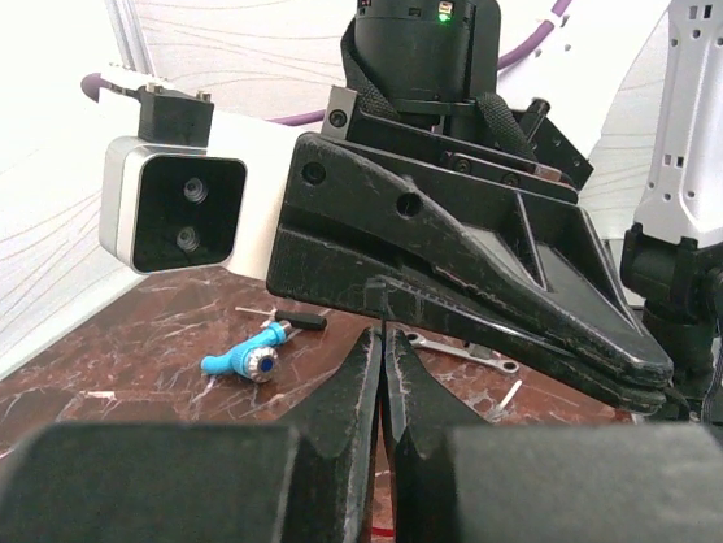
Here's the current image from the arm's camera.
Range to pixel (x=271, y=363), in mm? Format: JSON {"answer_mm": 541}
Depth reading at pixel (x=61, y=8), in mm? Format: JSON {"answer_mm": 722}
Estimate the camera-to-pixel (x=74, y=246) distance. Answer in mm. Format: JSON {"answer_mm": 754}
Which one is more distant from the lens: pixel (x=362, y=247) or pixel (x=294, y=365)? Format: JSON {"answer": "pixel (x=294, y=365)"}
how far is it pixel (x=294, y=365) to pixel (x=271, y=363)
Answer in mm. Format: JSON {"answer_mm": 37}
